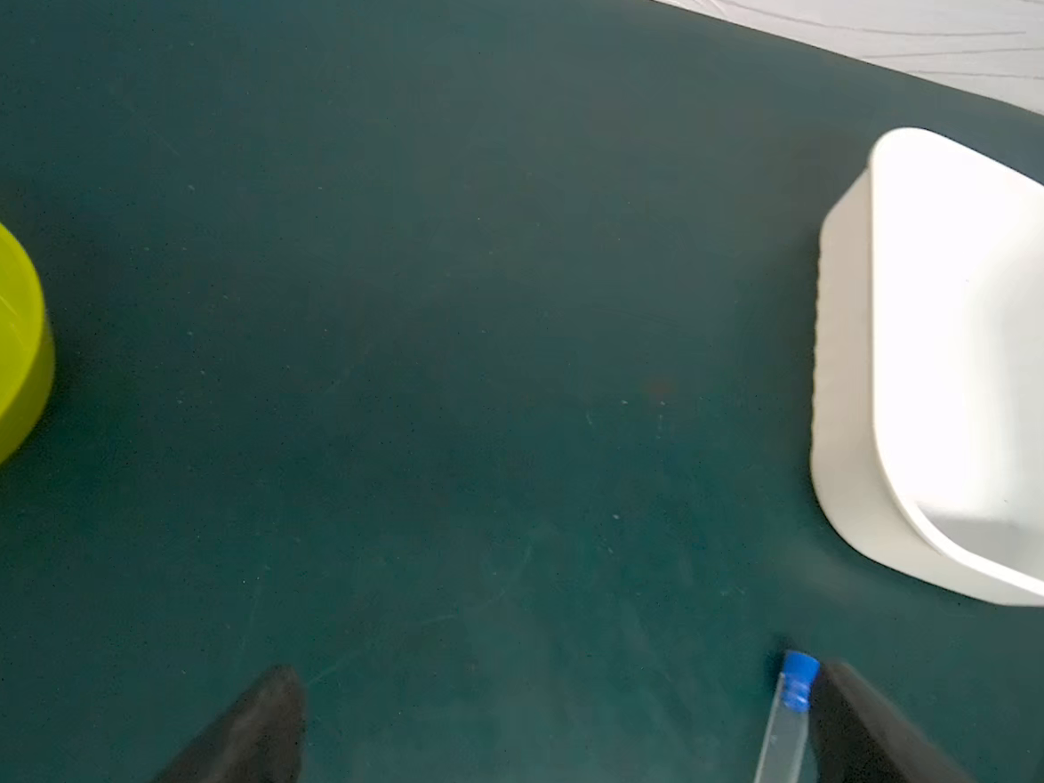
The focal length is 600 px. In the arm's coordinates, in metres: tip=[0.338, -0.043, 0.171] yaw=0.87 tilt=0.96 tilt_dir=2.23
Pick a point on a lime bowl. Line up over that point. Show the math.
Lime bowl: pixel (15, 407)
Spot straight below the gripper: (438, 692)
Gap right in the image ≈ -0.151 m
Gap up in the image ≈ 0.082 m
Image right, in the arm's axes = (cos(yaw), sin(yaw)) = (cos(0.87), sin(0.87)) = (0.645, 0.764)
Image up, in the arm's axes = (-sin(yaw), cos(yaw)) = (-0.764, 0.645)
Move = gap right × image right + gap up × image up = -0.151 × (0.645, 0.764) + 0.082 × (-0.764, 0.645) = (-0.160, -0.062) m
Target = tip + move = (0.338, -0.043) + (-0.160, -0.062) = (0.178, -0.105) m
Distance to move = √((-0.160)² + (-0.062)²) = 0.172 m
Already lined up (within 0.02 m)? 0.172 ≥ 0.02, so no
